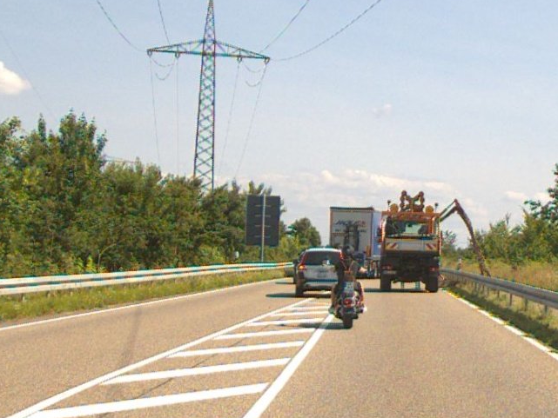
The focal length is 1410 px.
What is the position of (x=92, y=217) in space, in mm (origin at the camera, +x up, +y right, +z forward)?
(-406, -8669, 66748)

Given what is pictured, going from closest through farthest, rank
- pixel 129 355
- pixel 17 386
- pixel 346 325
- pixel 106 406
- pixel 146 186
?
pixel 106 406 → pixel 17 386 → pixel 129 355 → pixel 346 325 → pixel 146 186

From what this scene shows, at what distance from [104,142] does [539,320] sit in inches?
1605

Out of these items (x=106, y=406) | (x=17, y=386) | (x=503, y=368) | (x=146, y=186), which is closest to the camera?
(x=106, y=406)

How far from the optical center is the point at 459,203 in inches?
2337

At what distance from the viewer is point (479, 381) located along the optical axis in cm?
1668

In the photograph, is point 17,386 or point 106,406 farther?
point 17,386

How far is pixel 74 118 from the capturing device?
218 feet

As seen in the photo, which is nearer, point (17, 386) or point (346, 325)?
point (17, 386)

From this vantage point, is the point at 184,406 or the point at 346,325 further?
the point at 346,325

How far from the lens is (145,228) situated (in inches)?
3036

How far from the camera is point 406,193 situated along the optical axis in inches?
2213

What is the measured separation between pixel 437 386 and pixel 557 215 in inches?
2520

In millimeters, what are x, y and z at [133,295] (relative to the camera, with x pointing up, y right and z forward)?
(-2253, -3967, 39069)

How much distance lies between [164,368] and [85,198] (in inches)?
1897

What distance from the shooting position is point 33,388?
15.4 metres

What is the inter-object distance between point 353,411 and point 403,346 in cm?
921

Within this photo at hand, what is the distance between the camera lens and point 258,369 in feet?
59.1

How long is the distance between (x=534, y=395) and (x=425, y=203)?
136 ft

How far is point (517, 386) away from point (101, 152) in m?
52.3

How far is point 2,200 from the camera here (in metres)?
44.6

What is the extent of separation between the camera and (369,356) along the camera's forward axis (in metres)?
20.2

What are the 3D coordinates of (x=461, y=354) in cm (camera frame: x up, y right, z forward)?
(-205, 269, 2058)
